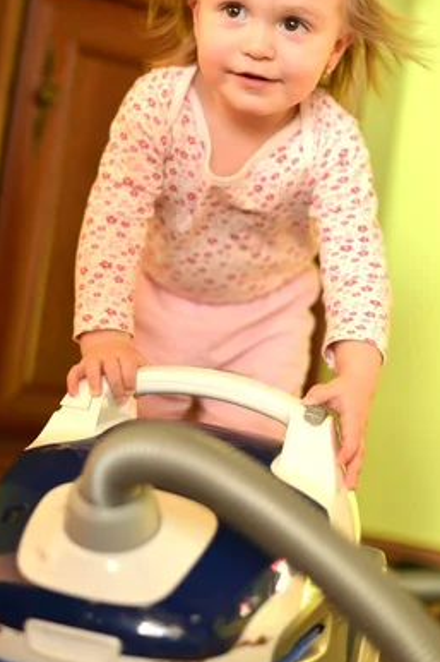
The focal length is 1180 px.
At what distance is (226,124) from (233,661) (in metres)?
0.59

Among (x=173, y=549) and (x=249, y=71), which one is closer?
(x=173, y=549)

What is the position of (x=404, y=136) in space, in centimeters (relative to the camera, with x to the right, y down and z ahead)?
(28, -29, 177)

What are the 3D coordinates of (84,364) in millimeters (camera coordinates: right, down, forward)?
(-93, 23, 806)

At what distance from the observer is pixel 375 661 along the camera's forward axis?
771 millimetres

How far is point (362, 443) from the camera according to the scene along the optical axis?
83cm

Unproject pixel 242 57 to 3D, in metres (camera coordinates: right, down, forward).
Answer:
(0.02, -0.23, 0.97)

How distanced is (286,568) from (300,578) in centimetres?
1

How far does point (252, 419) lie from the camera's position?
1.13m

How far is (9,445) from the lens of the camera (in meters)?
1.53

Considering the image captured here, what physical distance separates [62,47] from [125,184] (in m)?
0.54

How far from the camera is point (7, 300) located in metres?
1.51

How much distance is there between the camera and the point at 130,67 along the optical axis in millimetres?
1542

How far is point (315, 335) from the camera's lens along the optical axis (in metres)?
1.54

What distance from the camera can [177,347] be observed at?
3.87 feet

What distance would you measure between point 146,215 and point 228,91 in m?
0.13

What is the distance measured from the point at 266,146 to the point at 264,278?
0.16 m

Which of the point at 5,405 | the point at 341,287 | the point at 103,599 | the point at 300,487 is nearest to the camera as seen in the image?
the point at 103,599

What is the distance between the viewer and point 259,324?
1.20 meters

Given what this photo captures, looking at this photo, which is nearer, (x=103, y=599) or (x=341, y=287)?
(x=103, y=599)

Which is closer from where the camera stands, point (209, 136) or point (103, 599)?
point (103, 599)

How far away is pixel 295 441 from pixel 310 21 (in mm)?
398

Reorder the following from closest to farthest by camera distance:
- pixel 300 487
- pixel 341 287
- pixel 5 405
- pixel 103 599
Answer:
1. pixel 103 599
2. pixel 300 487
3. pixel 341 287
4. pixel 5 405
